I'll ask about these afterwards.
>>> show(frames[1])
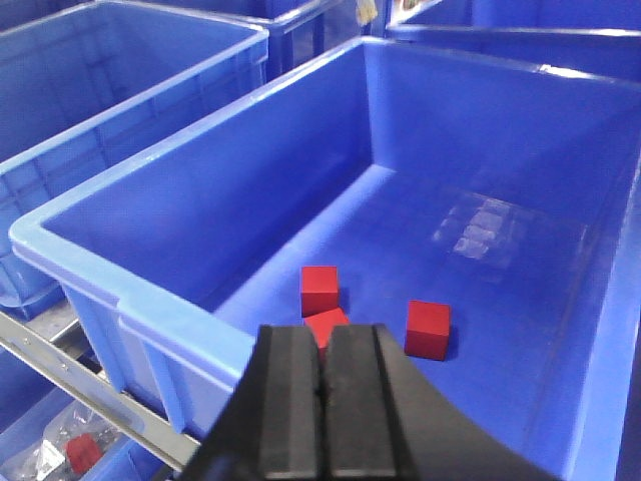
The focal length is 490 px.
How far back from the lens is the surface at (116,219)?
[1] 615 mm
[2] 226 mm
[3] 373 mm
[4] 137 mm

3

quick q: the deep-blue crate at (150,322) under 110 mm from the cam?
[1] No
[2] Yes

1

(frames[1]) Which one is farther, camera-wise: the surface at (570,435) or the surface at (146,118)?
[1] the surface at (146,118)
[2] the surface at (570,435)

1

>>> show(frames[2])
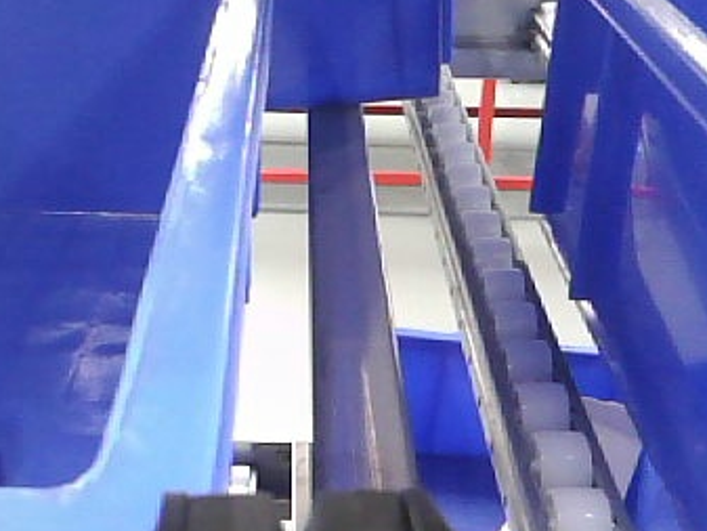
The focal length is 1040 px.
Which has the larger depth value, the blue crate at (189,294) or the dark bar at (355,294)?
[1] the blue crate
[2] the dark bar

2

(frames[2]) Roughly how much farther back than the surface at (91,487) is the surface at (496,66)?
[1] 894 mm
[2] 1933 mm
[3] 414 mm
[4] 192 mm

1

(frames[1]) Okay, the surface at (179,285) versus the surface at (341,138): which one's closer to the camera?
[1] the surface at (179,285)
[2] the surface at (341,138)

1

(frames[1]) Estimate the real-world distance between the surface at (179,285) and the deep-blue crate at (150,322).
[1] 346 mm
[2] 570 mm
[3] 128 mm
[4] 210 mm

4

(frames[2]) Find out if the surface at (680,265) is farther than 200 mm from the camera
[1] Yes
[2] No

1

